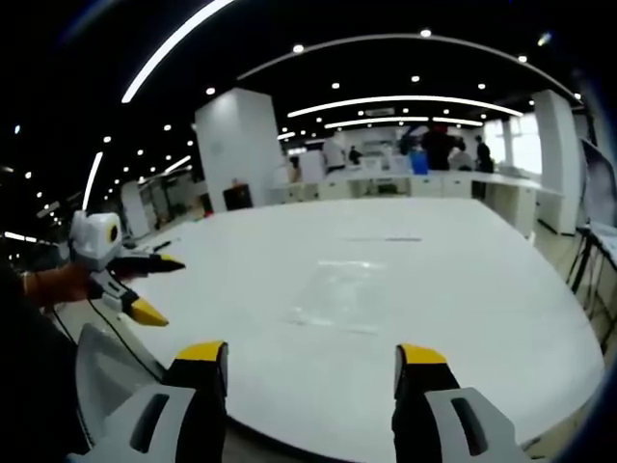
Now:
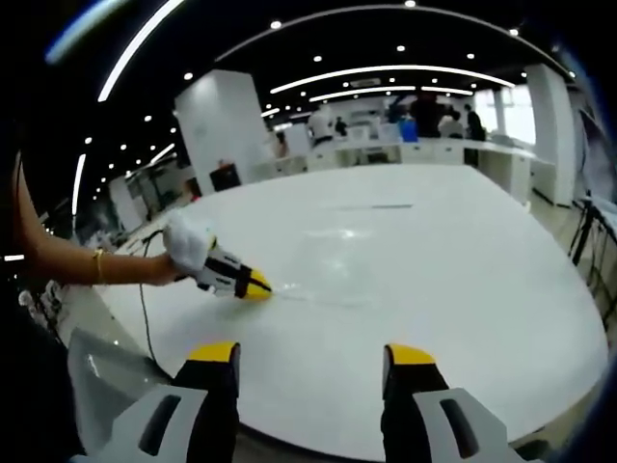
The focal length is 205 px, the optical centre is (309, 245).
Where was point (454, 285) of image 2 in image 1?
[454, 313]
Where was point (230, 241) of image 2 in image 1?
[243, 260]
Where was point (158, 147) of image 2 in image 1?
[174, 157]
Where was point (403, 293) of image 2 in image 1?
[407, 318]
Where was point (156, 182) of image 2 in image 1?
[167, 193]
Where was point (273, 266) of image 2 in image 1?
[285, 287]
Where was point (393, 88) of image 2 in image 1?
[406, 118]
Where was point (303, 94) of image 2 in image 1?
[319, 120]
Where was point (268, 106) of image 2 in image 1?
[284, 129]
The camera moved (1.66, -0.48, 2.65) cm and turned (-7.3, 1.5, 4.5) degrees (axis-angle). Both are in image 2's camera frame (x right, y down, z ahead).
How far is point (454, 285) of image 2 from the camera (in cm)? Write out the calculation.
Match in image 1: (454, 313)
Lens distortion: too large to triangulate
Depth by eye ≈ 26.5 cm
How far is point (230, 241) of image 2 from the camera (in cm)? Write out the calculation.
Match in image 1: (243, 260)
Lens distortion: small
Corrected for the turn = (243, 260) rotated by (7.3, -1.5, -4.5) degrees = (238, 239)
Parallax in x = 238 - 230 = 8 px, too small to triangulate
Depth by eye ≈ 58.5 cm
